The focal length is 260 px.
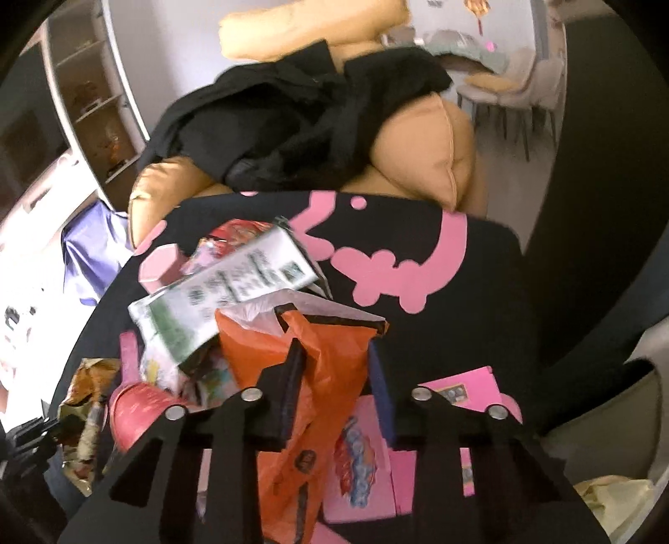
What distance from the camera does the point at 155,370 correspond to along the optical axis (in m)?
0.176

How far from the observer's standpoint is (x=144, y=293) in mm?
270

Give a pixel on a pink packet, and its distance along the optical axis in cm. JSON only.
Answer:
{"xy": [363, 460], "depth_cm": 10.9}

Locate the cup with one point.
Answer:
(138, 411)

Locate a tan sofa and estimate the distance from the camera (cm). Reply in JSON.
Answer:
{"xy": [422, 146], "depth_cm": 28.1}

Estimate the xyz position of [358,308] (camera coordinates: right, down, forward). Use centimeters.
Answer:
(2.0, 2.3, 22.5)

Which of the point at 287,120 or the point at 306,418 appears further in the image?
the point at 287,120

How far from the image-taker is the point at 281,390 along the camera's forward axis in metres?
0.080

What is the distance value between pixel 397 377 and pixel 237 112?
19.50 inches

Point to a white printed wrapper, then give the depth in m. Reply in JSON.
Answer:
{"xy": [221, 293], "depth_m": 0.182}

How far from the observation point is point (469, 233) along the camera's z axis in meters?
0.266

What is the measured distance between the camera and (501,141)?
5.392 feet

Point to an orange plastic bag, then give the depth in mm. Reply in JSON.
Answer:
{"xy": [317, 401], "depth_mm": 102}

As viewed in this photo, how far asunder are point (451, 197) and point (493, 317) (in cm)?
15.5

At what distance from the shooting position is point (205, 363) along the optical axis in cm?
19.0

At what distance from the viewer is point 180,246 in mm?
316

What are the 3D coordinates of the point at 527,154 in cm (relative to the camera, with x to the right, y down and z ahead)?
(153.9, -102.0, 144.3)

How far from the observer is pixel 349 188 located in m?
0.402

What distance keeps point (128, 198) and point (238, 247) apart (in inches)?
69.31

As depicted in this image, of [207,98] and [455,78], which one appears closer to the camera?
[207,98]

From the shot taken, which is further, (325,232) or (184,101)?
(184,101)
